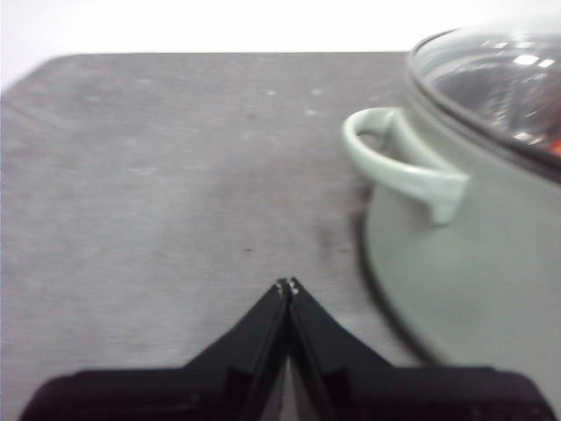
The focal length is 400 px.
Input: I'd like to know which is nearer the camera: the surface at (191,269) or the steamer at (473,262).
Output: the steamer at (473,262)
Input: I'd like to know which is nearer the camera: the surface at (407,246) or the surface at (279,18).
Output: the surface at (407,246)
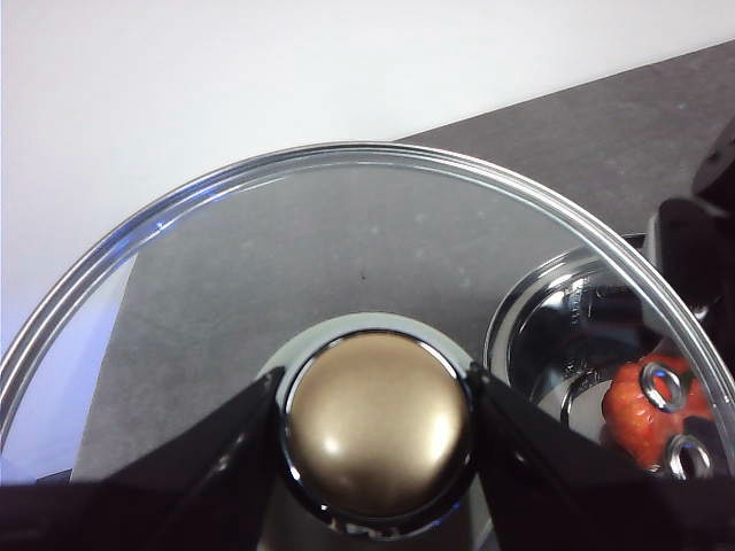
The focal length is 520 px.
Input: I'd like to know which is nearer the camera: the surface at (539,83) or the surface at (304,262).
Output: the surface at (304,262)
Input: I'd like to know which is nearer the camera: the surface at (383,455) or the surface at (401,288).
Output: the surface at (383,455)
